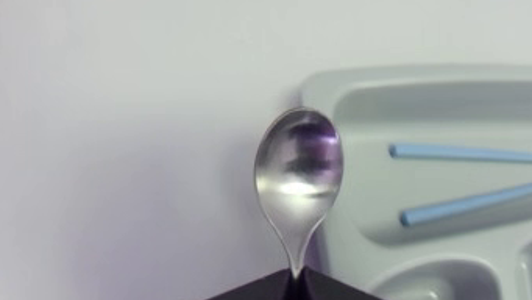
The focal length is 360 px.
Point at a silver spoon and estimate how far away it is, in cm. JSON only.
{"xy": [297, 172], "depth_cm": 10.5}
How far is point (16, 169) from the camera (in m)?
0.159
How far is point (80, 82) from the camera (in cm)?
18.2
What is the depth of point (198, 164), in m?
0.172
